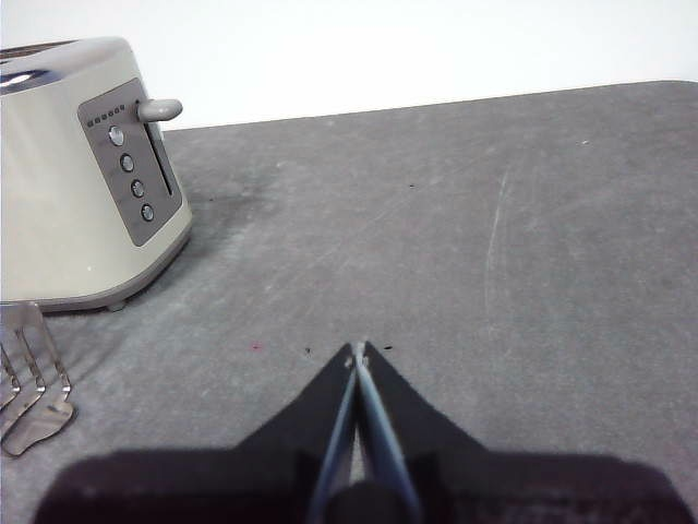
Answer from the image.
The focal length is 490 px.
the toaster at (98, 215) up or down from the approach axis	Down
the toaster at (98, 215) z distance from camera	348 mm
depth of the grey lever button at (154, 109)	374 mm
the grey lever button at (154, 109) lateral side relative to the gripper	Left
